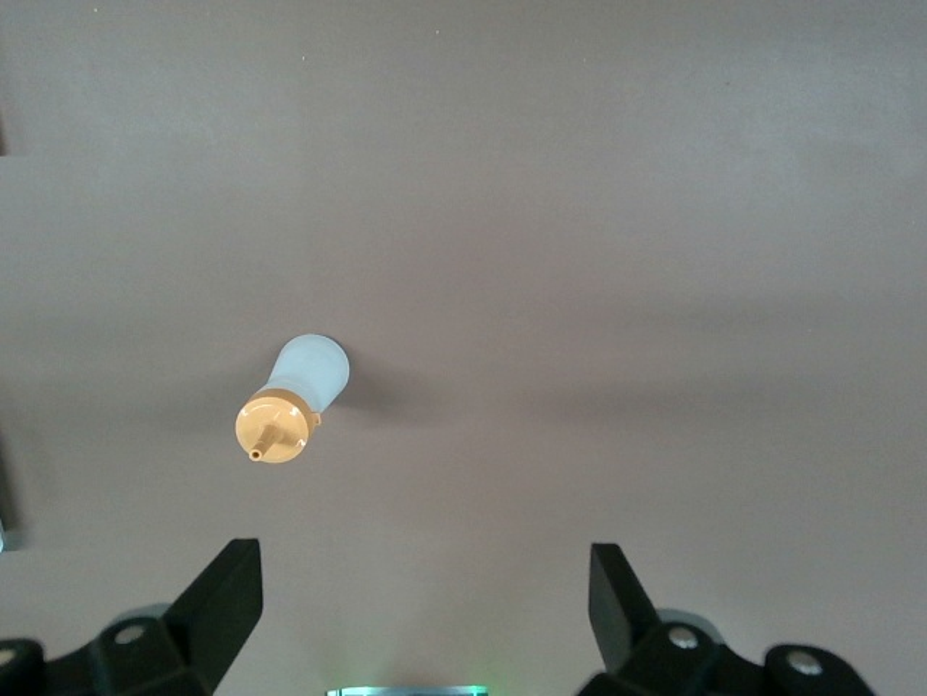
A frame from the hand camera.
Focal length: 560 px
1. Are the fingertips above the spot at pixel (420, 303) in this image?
no
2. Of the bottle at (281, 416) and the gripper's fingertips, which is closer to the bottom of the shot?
the gripper's fingertips
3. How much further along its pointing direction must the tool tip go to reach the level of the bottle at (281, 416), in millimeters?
around 243 millimeters
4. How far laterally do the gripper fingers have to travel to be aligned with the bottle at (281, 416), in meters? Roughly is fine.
0.12 meters left
